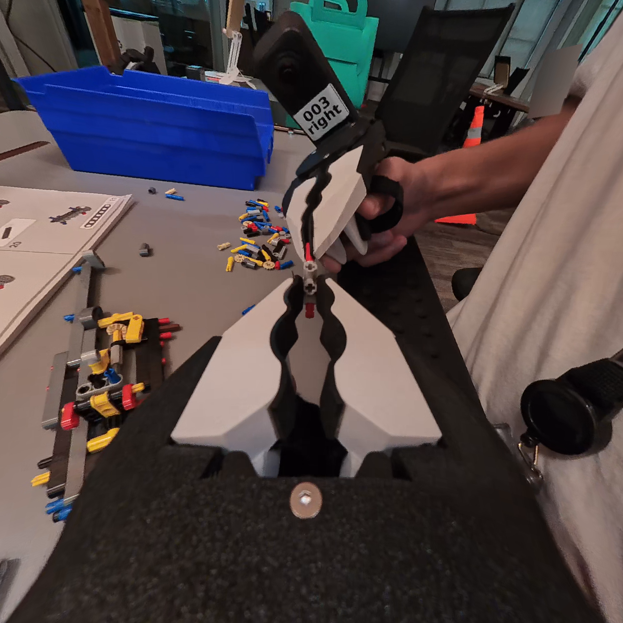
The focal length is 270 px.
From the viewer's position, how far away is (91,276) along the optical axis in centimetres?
25.1

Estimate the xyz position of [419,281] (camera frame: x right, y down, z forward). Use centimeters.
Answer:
(11.3, -3.1, 28.0)

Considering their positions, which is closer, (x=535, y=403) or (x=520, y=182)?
(x=535, y=403)

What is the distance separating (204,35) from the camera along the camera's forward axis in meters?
4.769

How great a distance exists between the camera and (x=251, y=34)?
2.546m

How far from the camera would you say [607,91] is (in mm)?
173

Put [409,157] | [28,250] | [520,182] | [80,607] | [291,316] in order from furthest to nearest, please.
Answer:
1. [409,157]
2. [520,182]
3. [28,250]
4. [291,316]
5. [80,607]

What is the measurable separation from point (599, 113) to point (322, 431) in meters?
0.269

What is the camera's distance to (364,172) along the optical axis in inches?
6.82

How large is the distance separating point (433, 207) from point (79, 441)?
0.353 metres

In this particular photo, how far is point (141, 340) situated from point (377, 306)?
0.193 metres

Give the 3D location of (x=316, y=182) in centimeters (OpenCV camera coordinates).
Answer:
(0.3, -9.7, 20.4)

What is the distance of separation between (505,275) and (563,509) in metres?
0.154

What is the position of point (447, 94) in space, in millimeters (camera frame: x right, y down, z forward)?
(455, -727, 908)

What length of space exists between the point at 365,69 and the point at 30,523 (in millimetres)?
1402

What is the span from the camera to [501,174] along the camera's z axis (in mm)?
289

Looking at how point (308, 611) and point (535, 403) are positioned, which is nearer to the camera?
point (308, 611)

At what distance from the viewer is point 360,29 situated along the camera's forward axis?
0.951 m

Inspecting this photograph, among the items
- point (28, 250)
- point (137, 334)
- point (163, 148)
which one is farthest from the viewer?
point (163, 148)

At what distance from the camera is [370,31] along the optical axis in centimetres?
95.9

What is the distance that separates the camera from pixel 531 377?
6.32 inches

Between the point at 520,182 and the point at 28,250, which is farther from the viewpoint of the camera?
the point at 520,182

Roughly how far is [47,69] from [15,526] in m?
6.003
